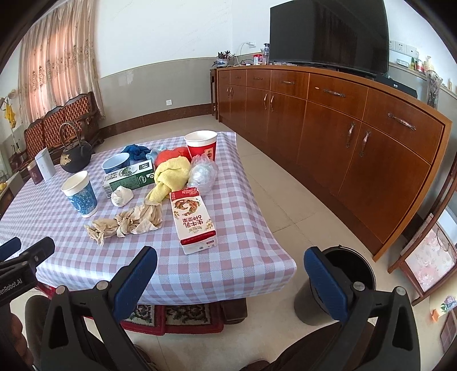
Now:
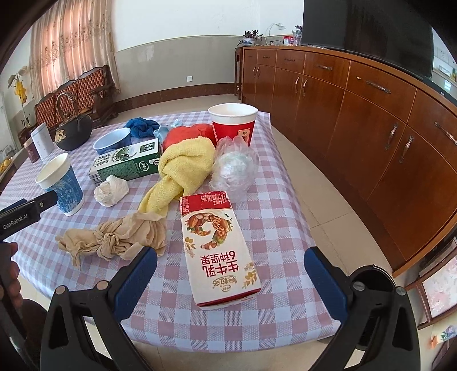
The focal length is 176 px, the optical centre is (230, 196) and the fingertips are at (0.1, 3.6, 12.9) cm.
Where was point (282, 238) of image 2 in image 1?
[235, 212]
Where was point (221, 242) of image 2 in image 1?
[194, 212]
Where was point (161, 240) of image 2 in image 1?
[160, 217]
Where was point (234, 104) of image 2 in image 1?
[202, 131]
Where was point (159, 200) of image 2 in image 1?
[156, 196]
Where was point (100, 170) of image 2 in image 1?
[111, 183]
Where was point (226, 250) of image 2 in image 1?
[196, 215]
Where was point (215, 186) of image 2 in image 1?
[190, 185]
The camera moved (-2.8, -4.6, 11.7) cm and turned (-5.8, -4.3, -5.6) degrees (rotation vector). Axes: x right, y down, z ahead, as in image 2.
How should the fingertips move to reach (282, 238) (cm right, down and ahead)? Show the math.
Match in image 1: (235, 212)
Lens distortion: small
With the camera's turn undone = (235, 212) rotated by (5.8, 4.3, 5.6) degrees = (247, 195)
Parallax in y = 195 - 238 = -43 px
Pixels from centre = 195 - 196 = -1 px
Depth = (focal length * move down - pixels from centre * move ahead) / parallax = (176 * (-4.6) - (-1) * 11.7) / (-43) = (-809.6 - (-11.7)) / (-43) = -797.9 / (-43) = 18.6 cm
Right of the camera ~ 5.8 cm
Down from the camera ~ 4.6 cm
Offset = (right, down, depth) - fingertips = (5.8, 4.6, 18.6) - (0.1, 3.6, 12.9) = (5.7, 1.0, 5.7) cm
Between the fingers? no
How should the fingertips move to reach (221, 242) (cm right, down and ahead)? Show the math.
Match in image 1: (194, 212)
Lens distortion: small
With the camera's turn undone = (194, 212) rotated by (5.8, 4.3, 5.6) degrees = (207, 191)
Parallax in y = 191 - 242 = -51 px
Pixels from centre = 191 - 196 = -5 px
Depth = (focal length * move down - pixels from centre * move ahead) / parallax = (176 * (-4.6) - (-5) * 11.7) / (-51) = (-809.6 - (-58.5)) / (-51) = -751.1 / (-51) = 14.7 cm
Right of the camera = (x - centre x) * depth / focal length = (221 - 230) * 14.7 / 176 = -0.8 cm
Down from the camera = (y - centre y) * depth / focal length = (242 - 196) * 14.7 / 176 = 3.8 cm
Offset = (right, down, depth) - fingertips = (-0.8, 3.8, 14.7) - (0.1, 3.6, 12.9) = (-0.9, 0.2, 1.8) cm
Between the fingers? no
